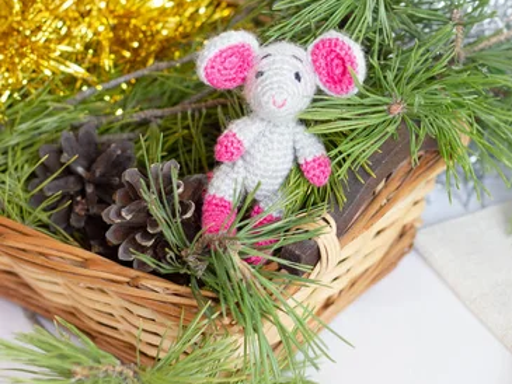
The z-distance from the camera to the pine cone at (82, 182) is 595mm.
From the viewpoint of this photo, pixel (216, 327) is 522mm away.
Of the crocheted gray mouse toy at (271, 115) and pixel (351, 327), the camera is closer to the crocheted gray mouse toy at (271, 115).
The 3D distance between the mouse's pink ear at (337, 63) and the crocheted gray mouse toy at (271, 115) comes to 36mm.
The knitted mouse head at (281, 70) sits 536mm from the camera.
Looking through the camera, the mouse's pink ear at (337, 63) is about 541mm away.
